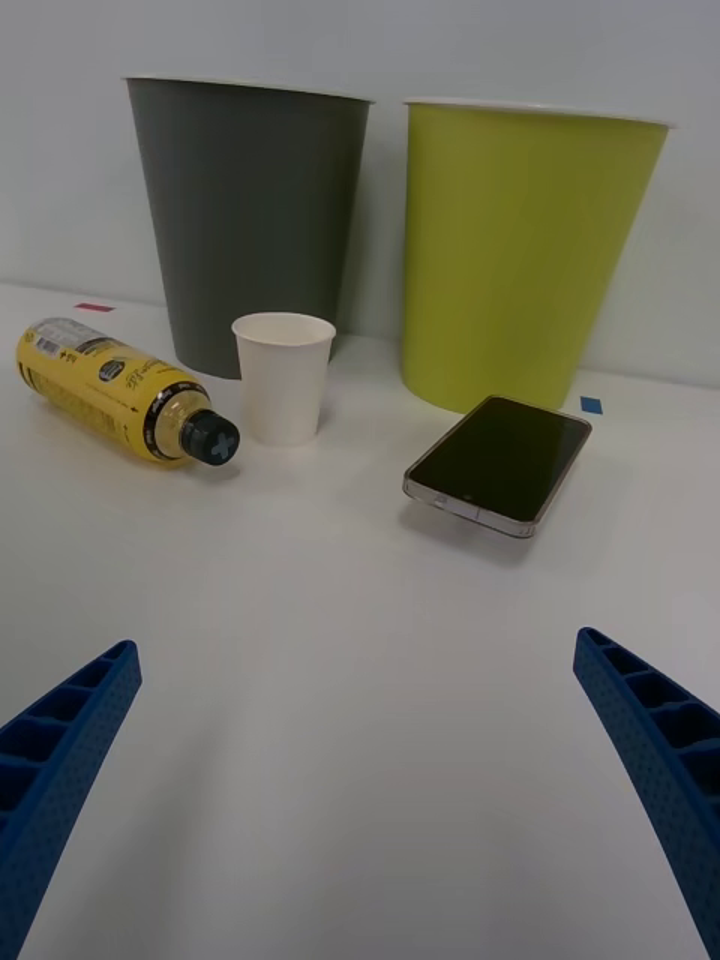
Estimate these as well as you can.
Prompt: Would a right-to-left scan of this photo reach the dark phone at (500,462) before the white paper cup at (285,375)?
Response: yes

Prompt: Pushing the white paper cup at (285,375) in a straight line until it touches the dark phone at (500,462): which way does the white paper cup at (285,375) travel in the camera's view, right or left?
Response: right

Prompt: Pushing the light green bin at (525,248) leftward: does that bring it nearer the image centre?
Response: yes

